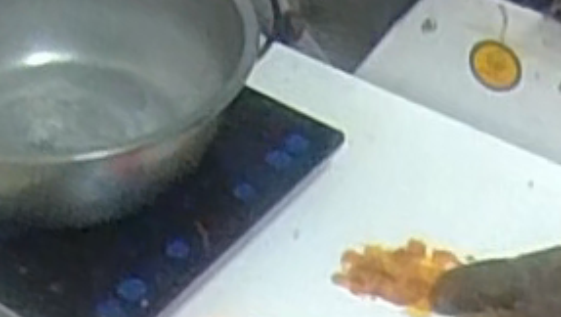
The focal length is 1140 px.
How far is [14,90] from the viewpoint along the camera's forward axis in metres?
0.898

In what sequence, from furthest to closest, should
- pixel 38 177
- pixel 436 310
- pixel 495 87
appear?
pixel 495 87
pixel 436 310
pixel 38 177

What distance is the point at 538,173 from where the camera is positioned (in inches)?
38.30

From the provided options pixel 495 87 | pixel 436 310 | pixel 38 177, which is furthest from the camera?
pixel 495 87

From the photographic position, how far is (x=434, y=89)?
1.003 m

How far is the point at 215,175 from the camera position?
33.49 inches

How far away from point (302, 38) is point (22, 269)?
1.296ft

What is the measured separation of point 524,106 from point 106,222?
37.8 cm

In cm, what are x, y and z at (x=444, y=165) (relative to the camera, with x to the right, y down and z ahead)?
(14.4, 0.6, 99.3)

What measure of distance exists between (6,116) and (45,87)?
0.126ft

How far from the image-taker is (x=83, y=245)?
2.648 feet

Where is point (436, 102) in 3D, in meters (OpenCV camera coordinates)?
(0.140, -0.050, 1.013)

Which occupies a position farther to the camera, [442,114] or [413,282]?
[442,114]

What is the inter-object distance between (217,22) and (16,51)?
0.499 ft

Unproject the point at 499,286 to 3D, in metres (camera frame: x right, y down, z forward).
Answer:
(0.160, 0.094, 0.825)

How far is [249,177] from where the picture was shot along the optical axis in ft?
2.865

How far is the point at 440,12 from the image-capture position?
95.3 cm

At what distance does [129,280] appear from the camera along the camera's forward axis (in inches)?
30.81

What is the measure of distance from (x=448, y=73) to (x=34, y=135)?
35.2 cm

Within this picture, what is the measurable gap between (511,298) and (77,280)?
30.6 centimetres

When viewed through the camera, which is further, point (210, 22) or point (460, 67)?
point (460, 67)

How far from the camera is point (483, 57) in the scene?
0.961m
